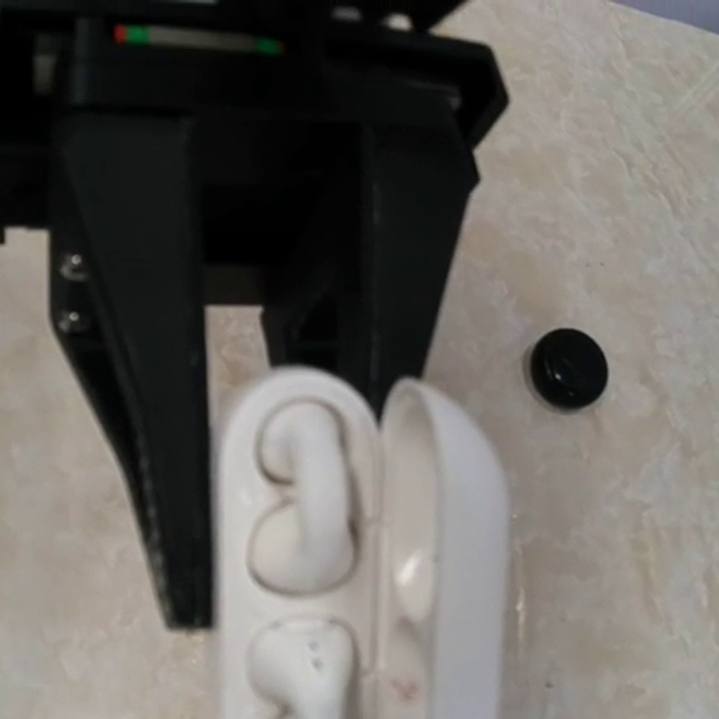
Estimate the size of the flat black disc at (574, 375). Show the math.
True size ~ 4.9 cm
Endpoints: (539, 340), (597, 398)
Apparent size = sqrt((597 - 539)**2 + (398 - 340)**2) = 82 px
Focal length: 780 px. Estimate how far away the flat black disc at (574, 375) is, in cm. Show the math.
Depth = focal length * true size / apparent size = 780 * 4.9 / 82 = 46.6 cm
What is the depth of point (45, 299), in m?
0.397
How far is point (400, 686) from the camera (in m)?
0.100
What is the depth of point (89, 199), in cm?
10.7
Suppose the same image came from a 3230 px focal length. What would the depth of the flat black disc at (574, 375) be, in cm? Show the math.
Depth = focal length * true size / apparent size = 3230 * 4.9 / 82 = 193.0 cm
